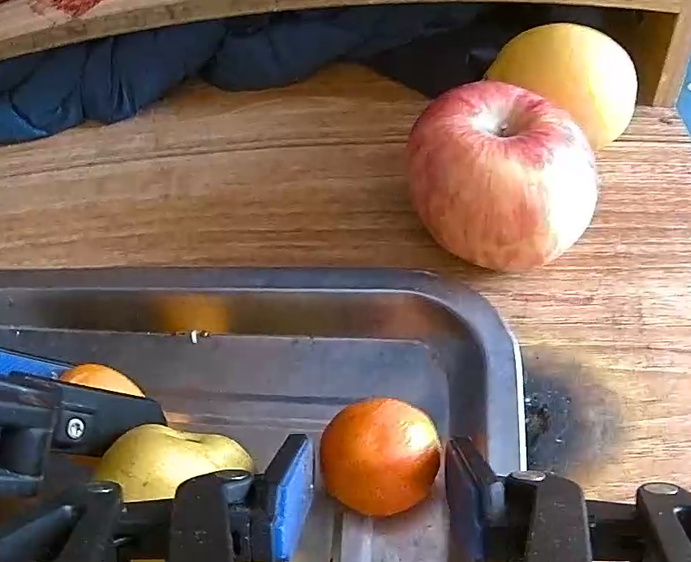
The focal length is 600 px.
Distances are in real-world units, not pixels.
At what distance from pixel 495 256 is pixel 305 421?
0.265 feet

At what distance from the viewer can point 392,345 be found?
201 mm

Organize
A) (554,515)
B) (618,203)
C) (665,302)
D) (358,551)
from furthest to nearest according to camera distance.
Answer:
(618,203)
(665,302)
(358,551)
(554,515)

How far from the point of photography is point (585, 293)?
0.205 metres

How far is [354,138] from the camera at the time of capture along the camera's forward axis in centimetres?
26.5

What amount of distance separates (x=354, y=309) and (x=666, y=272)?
11.9 cm

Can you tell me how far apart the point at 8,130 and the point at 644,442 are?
0.337m

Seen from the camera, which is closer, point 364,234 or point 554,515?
point 554,515

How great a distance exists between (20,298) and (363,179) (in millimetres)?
150

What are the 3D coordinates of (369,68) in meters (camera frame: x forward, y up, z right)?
(0.294, 0.108, 0.011)

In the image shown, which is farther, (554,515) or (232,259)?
(232,259)

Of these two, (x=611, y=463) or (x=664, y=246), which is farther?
(x=664, y=246)

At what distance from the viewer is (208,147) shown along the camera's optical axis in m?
0.273

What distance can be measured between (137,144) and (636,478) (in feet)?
0.850

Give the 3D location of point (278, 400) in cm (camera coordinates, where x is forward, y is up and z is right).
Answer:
(19.5, -3.9, -2.2)

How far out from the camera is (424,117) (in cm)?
19.9

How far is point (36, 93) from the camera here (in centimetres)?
28.4

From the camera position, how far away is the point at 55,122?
0.294 m

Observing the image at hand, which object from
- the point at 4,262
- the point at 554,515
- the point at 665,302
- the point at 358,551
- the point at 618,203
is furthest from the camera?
the point at 4,262

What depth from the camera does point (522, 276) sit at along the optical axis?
21.3 centimetres

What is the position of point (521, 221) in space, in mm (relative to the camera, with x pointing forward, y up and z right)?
(177, 18, 53)

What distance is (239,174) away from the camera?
26.0 cm

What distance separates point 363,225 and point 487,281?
54 millimetres
